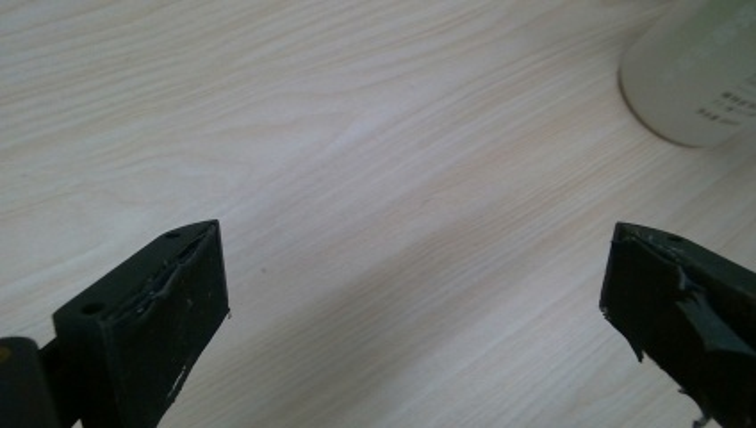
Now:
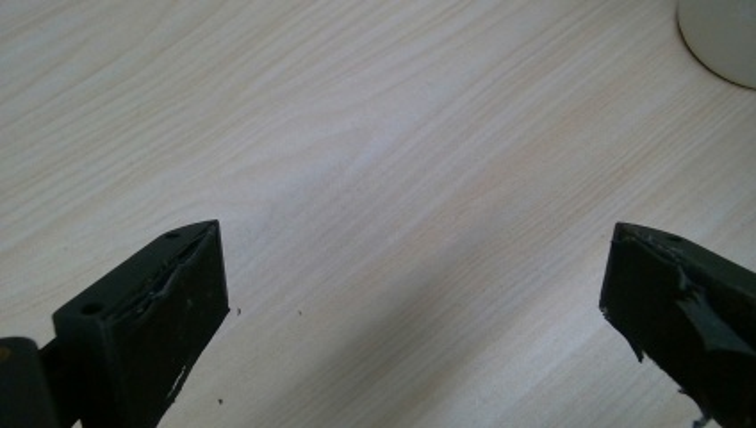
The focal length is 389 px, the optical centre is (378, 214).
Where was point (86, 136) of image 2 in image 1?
[66, 70]
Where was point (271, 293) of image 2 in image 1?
[238, 248]
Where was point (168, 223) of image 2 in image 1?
[142, 167]
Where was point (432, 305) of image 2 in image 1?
[390, 279]
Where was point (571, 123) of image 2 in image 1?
[528, 142]
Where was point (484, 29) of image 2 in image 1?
[464, 50]
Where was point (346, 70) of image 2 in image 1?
[338, 60]
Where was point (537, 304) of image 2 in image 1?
[483, 290]
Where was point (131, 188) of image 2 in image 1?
[107, 127]
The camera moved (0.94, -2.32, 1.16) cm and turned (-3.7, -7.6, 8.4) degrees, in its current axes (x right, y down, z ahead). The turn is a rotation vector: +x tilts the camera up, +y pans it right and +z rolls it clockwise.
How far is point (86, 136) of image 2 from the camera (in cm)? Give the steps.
In image 1: (66, 70)
Lens distortion: small
With the camera's turn undone = (66, 70) rotated by (3.7, 7.6, -8.4) degrees = (120, 96)
Shift in y = 96 - 136 = -40 px
Pixels from centre = 96 - 214 = -118 px
Depth = (focal length * move down - pixels from centre * move ahead) / shift = (389 * (-2.32) - (-118) * 1.16) / (-40) = (-902.48 - (-136.88)) / (-40) = -765.6 / (-40) = 19.1 cm
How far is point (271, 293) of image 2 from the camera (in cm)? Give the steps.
In image 1: (238, 248)
Lens distortion: small
With the camera's turn undone = (238, 248) rotated by (3.7, 7.6, -8.4) degrees = (299, 238)
Shift in y = 238 - 293 = -55 px
Pixels from centre = 238 - 214 = 24 px
Depth = (focal length * move down - pixels from centre * move ahead) / shift = (389 * (-2.32) - 24 * 1.16) / (-55) = (-902.48 - 27.84) / (-55) = -930.32 / (-55) = 16.9 cm
